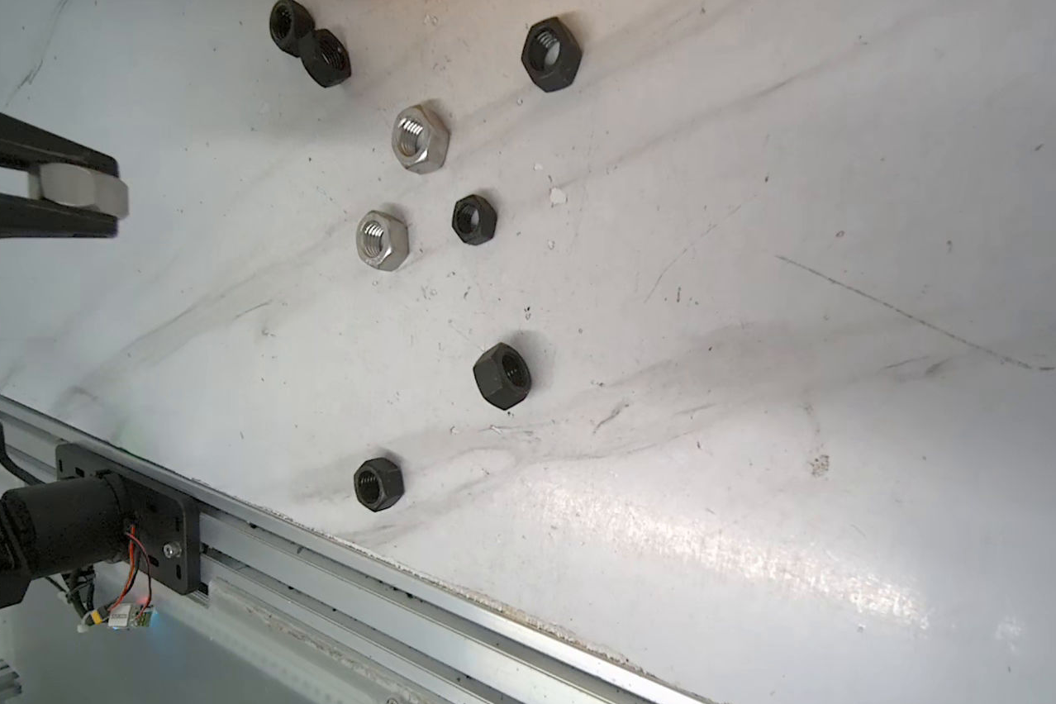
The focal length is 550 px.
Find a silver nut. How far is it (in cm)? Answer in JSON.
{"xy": [419, 140], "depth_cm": 25.9}
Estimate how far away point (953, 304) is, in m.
0.175
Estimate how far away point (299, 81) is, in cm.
29.7
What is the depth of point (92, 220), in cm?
17.8
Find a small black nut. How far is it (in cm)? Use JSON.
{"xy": [473, 220], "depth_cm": 25.4}
